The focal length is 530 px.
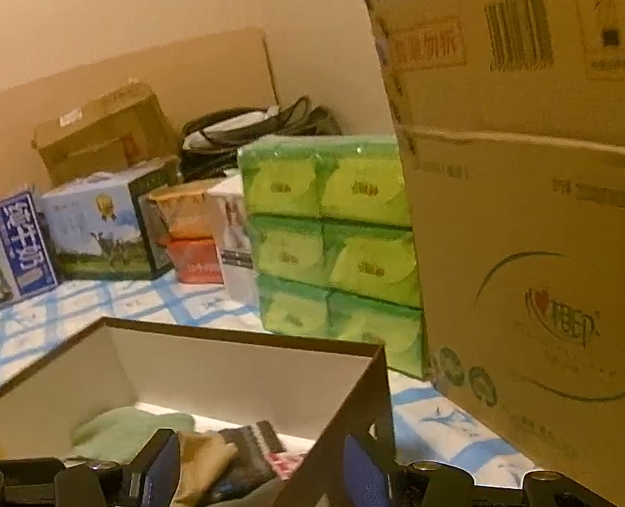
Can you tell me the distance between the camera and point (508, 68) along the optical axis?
0.316m

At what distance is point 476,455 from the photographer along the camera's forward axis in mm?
423

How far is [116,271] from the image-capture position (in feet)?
3.417

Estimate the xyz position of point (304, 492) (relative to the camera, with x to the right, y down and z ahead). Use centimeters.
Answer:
(-0.3, 14.4, 30.6)

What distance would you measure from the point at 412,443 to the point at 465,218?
0.668ft

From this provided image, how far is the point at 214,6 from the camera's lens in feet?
6.147

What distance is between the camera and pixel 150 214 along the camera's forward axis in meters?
1.001

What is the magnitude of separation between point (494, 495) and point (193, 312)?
775mm

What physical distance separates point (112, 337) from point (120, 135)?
1188 millimetres

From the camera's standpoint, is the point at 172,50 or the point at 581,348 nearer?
the point at 581,348

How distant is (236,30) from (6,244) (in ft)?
4.117

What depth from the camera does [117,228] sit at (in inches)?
39.37

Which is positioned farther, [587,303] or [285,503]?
[587,303]

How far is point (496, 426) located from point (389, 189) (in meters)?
0.249

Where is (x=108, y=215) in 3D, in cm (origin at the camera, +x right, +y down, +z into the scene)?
(-39.2, -7.9, 100.0)

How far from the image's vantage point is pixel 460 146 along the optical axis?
0.393 m

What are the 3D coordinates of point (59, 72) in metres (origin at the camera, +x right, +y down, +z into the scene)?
(-0.852, -0.650, 1.659)

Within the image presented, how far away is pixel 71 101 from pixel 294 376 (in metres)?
1.593

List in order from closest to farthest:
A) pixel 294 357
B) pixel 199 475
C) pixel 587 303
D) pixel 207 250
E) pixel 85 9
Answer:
pixel 587 303 < pixel 199 475 < pixel 294 357 < pixel 207 250 < pixel 85 9

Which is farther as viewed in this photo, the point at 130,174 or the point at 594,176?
the point at 130,174

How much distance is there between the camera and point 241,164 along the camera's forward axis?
0.680 metres

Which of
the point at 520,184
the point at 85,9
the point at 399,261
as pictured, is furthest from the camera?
the point at 85,9

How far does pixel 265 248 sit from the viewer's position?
0.693 m
